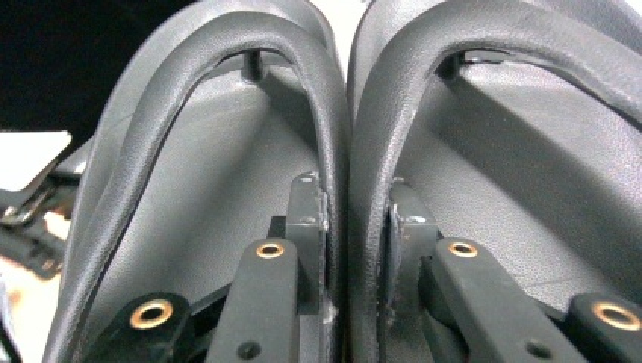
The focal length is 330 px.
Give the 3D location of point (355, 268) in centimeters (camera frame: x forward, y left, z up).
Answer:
(9.1, -1.0, -2.4)

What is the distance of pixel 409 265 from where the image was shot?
80 mm

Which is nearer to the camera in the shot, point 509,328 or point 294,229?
point 509,328

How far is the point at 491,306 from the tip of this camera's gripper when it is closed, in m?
0.061

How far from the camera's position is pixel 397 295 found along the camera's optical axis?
0.082 meters

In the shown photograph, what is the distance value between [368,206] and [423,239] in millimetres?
17

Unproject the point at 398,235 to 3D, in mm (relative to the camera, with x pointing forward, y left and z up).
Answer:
(79, -19, -13)

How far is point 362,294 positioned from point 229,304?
42mm

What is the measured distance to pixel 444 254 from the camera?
7.1cm

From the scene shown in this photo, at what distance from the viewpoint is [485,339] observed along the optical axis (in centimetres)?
5.1

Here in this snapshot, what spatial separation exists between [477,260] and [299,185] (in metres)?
0.051

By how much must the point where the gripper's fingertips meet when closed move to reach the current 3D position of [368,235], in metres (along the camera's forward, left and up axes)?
(-0.025, -0.004, -0.006)

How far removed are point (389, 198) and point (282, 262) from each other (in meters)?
0.037

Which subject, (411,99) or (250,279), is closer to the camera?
(250,279)

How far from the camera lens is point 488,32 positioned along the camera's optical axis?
93 millimetres

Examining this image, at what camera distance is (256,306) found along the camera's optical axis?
2.24 inches

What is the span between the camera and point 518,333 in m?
0.051

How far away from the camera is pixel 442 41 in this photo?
0.094 m

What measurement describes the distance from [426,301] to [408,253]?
12 millimetres

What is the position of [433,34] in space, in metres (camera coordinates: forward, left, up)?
(0.094, -0.033, 0.043)

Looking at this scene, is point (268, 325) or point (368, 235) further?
point (368, 235)

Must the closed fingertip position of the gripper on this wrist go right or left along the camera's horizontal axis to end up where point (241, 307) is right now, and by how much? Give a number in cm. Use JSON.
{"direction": "left", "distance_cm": 2.2}

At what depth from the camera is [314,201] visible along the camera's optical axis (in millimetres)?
89

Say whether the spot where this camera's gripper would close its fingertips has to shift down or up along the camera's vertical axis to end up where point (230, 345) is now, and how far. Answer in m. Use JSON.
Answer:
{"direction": "down", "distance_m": 0.016}

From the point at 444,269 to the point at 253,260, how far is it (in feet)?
0.130
